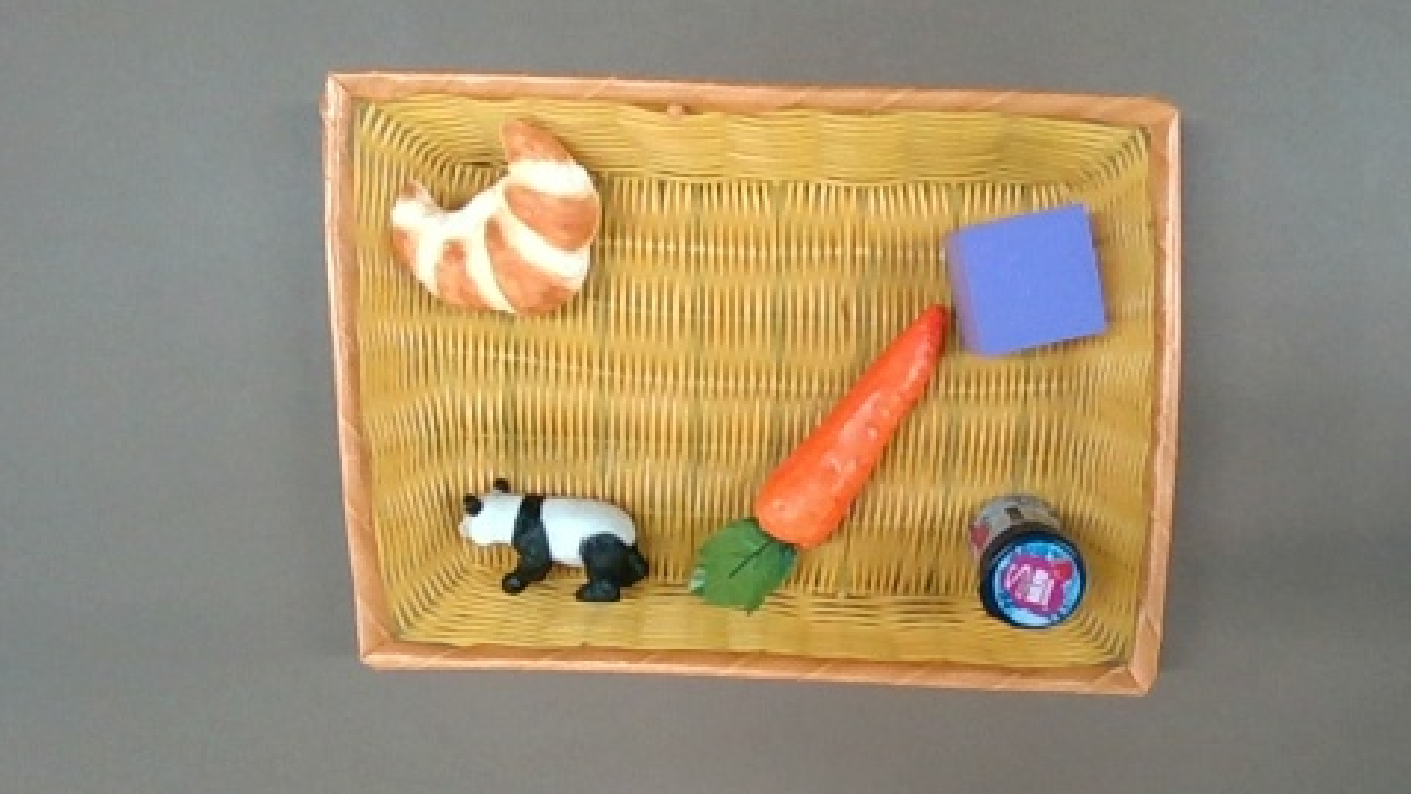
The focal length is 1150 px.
0.2 meters: is the yellow woven tray wider than that?
(A) Yes
(B) No
Answer: (A) Yes
how big is the yellow woven tray lengthwise
(A) 0.40 meters
(B) 0.22 meters
Answer: (A) 0.40 meters
